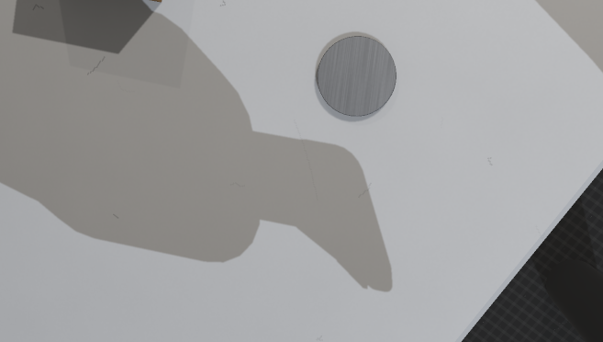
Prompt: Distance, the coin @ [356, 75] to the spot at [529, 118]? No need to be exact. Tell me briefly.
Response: Somewhere around 5 centimetres.

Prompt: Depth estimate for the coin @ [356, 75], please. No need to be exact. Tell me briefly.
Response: Depth: 17 centimetres.

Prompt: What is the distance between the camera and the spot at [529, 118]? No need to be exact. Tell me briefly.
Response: 16 centimetres from the camera.

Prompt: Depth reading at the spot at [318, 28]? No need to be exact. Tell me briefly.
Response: The depth is 17 centimetres.

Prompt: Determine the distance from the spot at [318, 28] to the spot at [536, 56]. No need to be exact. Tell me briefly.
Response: roughly 6 centimetres

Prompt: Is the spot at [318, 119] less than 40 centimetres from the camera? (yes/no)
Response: Yes.

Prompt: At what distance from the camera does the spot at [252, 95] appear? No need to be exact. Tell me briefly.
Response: Estimated at 18 centimetres.

